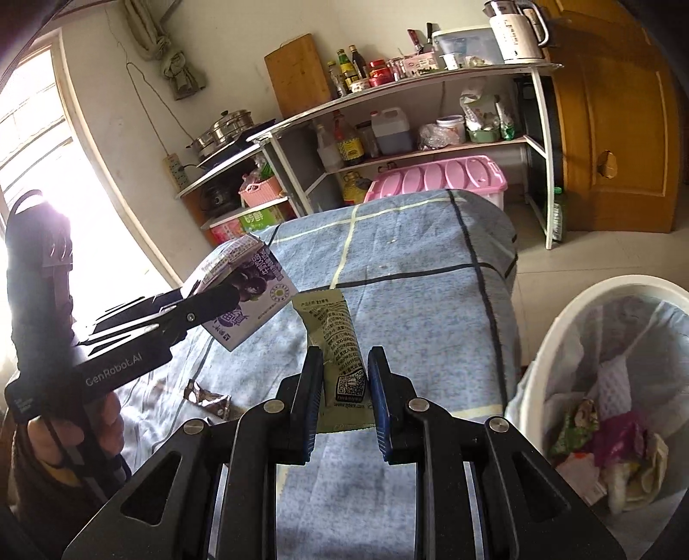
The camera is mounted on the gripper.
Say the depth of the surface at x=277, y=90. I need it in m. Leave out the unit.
1.086

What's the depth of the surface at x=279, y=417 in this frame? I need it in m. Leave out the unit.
0.074

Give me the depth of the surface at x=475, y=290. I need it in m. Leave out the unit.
0.225

